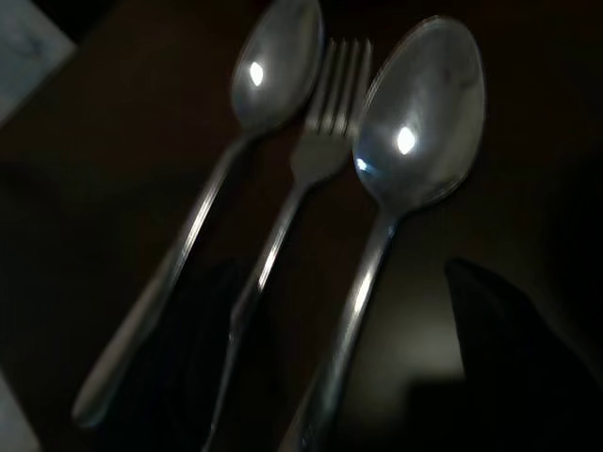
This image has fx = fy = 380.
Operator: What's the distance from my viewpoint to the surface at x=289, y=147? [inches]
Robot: Roughly 6 inches.
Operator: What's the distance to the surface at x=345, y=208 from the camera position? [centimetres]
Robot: Somewhere near 13 centimetres.
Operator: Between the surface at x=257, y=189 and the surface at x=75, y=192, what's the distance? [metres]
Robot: Close to 0.11 metres.
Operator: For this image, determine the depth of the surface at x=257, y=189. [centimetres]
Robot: It's 14 centimetres away.
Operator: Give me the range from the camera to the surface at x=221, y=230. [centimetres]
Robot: It's roughly 14 centimetres from the lens.
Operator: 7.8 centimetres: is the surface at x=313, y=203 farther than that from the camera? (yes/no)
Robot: Yes
